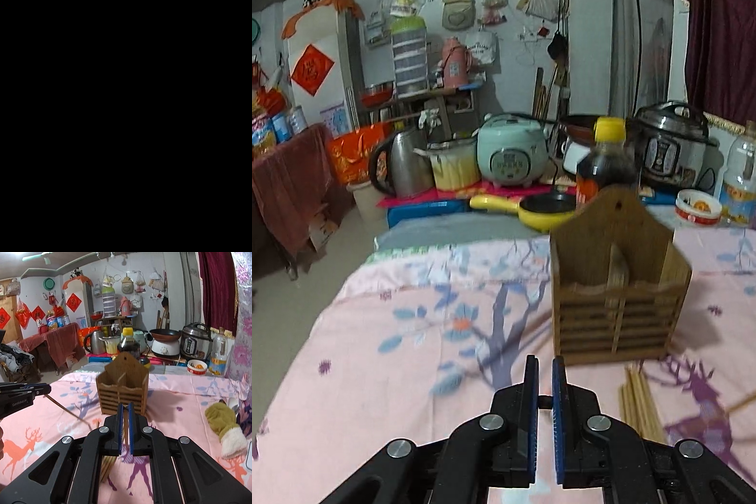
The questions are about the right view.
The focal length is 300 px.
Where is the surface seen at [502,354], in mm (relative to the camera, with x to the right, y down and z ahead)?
(-4, 127, 356)

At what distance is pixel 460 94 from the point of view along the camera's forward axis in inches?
72.23

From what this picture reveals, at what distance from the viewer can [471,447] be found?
6.0cm

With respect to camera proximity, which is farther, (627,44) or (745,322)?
(627,44)

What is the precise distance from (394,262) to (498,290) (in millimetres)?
239

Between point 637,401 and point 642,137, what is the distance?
2.640 ft

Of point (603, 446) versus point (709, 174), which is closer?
point (603, 446)

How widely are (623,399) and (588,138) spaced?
699mm

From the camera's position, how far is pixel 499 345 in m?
0.366

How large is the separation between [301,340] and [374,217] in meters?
0.984

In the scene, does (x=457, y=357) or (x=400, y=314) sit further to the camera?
(x=400, y=314)

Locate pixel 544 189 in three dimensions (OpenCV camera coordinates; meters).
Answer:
(0.116, -0.188, 0.874)

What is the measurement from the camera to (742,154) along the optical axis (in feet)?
1.797

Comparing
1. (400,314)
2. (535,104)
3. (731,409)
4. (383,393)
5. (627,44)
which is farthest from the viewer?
(535,104)

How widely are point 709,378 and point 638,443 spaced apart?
318 mm

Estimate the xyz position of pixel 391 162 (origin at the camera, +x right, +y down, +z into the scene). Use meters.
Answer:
(-0.377, -0.302, 0.904)

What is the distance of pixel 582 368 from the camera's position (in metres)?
0.325

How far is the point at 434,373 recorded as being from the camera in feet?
1.113

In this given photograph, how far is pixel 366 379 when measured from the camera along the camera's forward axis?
338 mm

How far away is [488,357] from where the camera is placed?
0.351m

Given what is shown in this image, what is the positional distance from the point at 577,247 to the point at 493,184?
64.6 cm

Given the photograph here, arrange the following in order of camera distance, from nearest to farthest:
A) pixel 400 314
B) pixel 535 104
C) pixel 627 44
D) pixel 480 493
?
pixel 480 493 < pixel 400 314 < pixel 627 44 < pixel 535 104

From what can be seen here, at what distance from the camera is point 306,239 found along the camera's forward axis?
151.8 cm
